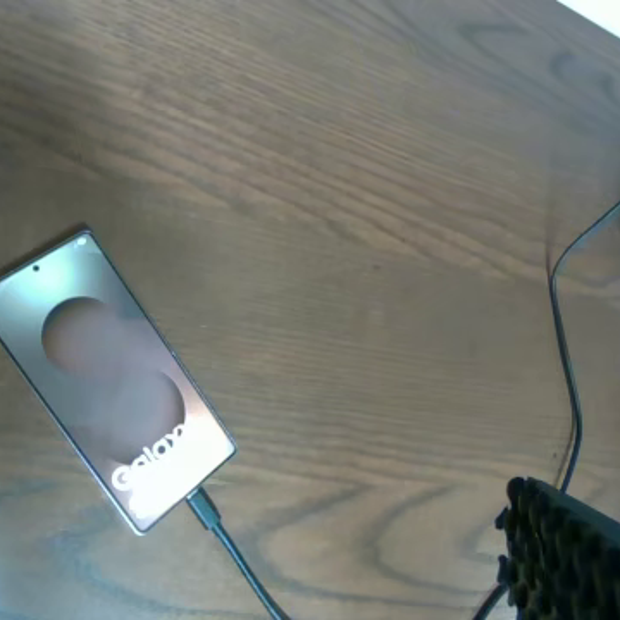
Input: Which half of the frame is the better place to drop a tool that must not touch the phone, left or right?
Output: right
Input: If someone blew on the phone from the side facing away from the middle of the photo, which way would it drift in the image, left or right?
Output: right
